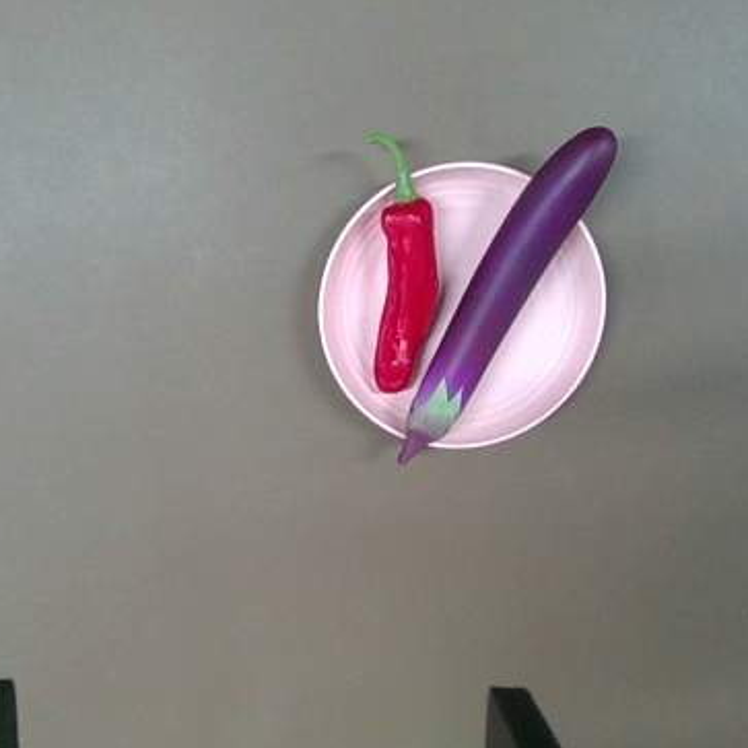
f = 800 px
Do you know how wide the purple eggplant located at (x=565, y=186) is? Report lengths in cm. 3.8 cm.
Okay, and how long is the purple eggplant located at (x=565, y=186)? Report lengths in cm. 24.9 cm.
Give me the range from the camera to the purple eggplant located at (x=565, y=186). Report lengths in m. 0.493 m.
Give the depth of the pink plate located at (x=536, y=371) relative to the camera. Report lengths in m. 0.582 m.
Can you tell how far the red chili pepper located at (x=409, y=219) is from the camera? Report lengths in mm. 522 mm.
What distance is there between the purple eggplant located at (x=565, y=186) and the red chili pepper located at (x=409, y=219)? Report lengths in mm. 99 mm.
